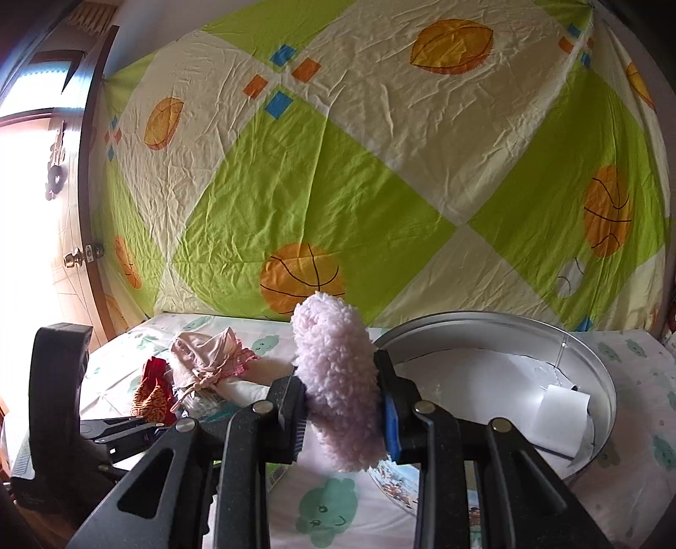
1. Please tell me the depth of the surface at column 533, row 433 as seen from the camera. Report lengths in millimeters.
approximately 149mm
2. Is it more than 740mm from the camera to the surface at column 250, row 226? Reply YES or NO.
NO
3. Estimate the true distance between the surface at column 394, row 456 and the surface at column 406, row 448. Report lengths in millimeters.
approximately 6mm
4. How far is the surface at column 241, row 229 from where the picture was taken? Report lengths in millimeters.
approximately 402mm
